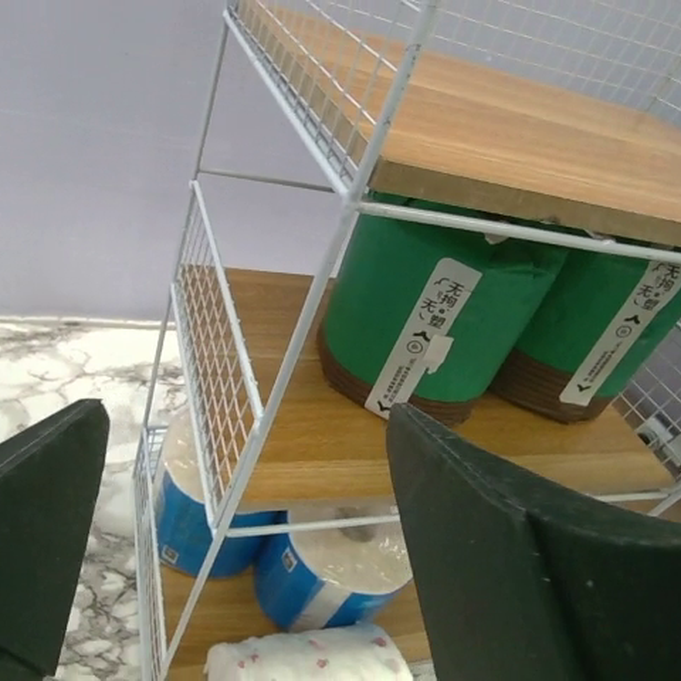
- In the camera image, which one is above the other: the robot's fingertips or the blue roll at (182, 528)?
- The robot's fingertips
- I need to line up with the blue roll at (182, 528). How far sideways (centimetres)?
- Left: 6 centimetres
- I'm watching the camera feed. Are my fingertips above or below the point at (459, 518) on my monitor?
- Above
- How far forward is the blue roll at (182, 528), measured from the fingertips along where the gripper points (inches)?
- Approx. 3 inches
